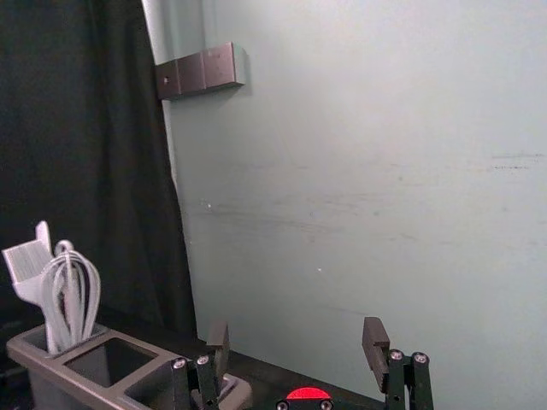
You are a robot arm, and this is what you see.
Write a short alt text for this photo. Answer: A robot gripper in front of a pale panel, with a holder containing a coiled cable and a brush-like item to the left.
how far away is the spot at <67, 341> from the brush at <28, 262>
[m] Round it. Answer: 0.08 m
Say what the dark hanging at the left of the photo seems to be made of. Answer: Cloth or fabric
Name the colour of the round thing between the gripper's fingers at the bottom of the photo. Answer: It is bright red.
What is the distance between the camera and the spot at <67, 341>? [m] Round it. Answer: 0.30 m
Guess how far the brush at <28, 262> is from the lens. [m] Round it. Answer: 0.29 m
